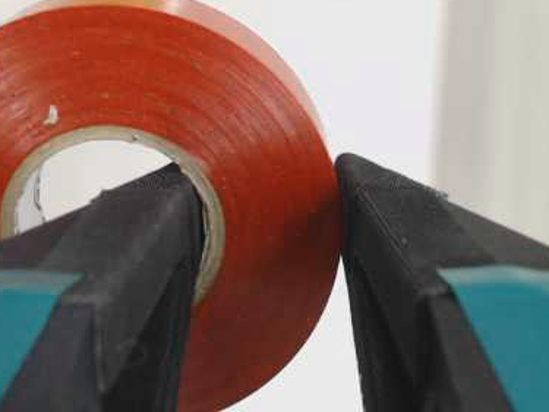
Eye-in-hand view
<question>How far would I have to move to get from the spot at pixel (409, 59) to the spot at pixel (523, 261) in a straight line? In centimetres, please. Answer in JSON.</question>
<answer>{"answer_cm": 17.1}</answer>
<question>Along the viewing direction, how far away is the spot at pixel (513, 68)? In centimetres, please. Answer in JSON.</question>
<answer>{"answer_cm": 25.6}</answer>
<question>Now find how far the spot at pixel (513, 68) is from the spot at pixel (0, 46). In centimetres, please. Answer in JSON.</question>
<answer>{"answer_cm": 16.4}</answer>
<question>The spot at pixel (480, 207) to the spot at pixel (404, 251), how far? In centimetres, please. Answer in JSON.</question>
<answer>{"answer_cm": 15.4}</answer>
